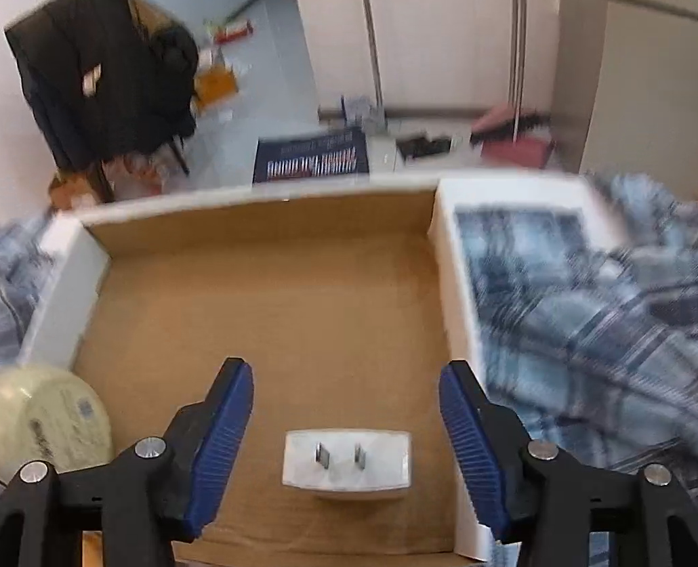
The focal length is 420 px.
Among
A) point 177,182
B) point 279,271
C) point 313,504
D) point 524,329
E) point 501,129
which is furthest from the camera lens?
point 177,182

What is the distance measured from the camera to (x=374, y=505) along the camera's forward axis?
0.166 meters

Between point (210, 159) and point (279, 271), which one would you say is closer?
point (279, 271)

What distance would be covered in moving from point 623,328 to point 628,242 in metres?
0.082

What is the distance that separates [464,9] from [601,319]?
1.380 meters

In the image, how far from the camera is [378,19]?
49.14 inches

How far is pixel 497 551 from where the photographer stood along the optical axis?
147 mm

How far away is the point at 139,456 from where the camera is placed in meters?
0.072

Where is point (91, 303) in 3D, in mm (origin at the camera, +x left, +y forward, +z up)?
(176, 246, -16)

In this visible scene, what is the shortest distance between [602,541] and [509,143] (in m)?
1.392

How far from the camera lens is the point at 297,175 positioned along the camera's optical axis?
147.3cm

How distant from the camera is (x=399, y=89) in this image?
1475 millimetres

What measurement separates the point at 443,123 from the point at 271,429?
1.567 meters

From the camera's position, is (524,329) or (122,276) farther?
(122,276)

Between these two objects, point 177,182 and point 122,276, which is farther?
point 177,182

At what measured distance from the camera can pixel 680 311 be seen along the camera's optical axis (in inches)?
6.88

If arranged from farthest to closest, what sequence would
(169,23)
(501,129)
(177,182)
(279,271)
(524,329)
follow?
(177,182), (501,129), (169,23), (279,271), (524,329)

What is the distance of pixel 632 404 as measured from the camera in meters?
0.145

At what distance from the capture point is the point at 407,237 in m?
0.242

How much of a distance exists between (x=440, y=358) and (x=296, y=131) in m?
1.627

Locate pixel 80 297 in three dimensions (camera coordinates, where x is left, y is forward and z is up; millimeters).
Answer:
(178, 236, -11)

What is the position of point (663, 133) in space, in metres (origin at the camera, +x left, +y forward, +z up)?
(-0.913, 0.892, 0.418)

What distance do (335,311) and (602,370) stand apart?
0.140m
